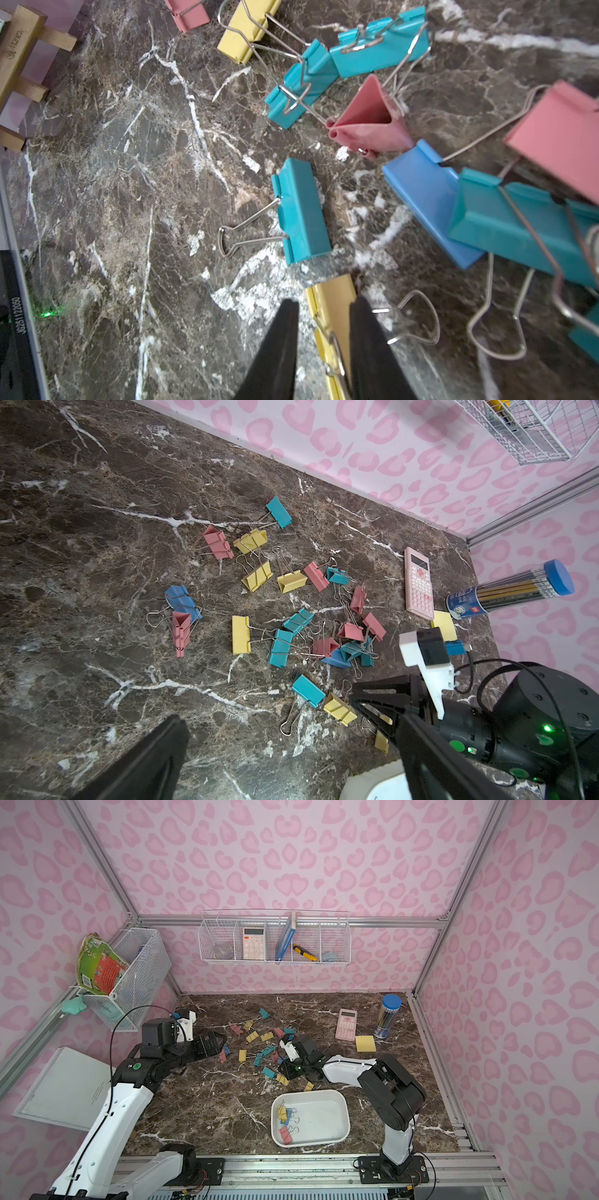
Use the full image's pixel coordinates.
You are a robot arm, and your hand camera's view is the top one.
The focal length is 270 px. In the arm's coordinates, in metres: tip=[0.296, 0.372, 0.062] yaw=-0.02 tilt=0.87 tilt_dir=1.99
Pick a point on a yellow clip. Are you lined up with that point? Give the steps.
Yellow clip: at (330, 287)
Where the gripper would land if lowered vertically: (364, 295)
Offset right in the picture ≈ -0.010 m
Offset up in the picture ≈ 0.004 m
Picture right, in the arm's axes = (cos(yaw), sin(yaw)) = (cos(-0.02), sin(-0.02)) = (1.000, -0.020)
Picture up, in the arm's axes = (-sin(yaw), cos(yaw)) = (0.020, 1.000)
Move = offset right × picture right + offset up × picture up = -0.010 × (1.000, -0.020) + 0.004 × (0.020, 1.000) = (-0.010, 0.004) m
New position = tip + move = (0.296, 0.372) + (-0.010, 0.004) = (0.286, 0.376) m
Distance to move = √((-0.010)² + 0.004²) = 0.011 m
Lined up (within 0.02 m)? 0.011 < 0.02, so yes
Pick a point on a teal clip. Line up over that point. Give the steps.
Teal clip: at (304, 210)
Where the gripper would land if lowered vertically: (364, 295)
Offset right in the picture ≈ -0.025 m
Offset up in the picture ≈ 0.039 m
Picture right, in the arm's axes = (cos(yaw), sin(yaw)) = (cos(-0.02), sin(-0.02)) = (1.000, -0.020)
Picture up, in the arm's axes = (-sin(yaw), cos(yaw)) = (0.020, 1.000)
Move = offset right × picture right + offset up × picture up = -0.025 × (1.000, -0.020) + 0.039 × (0.020, 1.000) = (-0.024, 0.040) m
New position = tip + move = (0.296, 0.372) + (-0.024, 0.040) = (0.272, 0.412) m
Distance to move = √((-0.024)² + 0.040²) = 0.047 m
Lined up to begin with (within 0.02 m)? 0.047 ≥ 0.02, so no
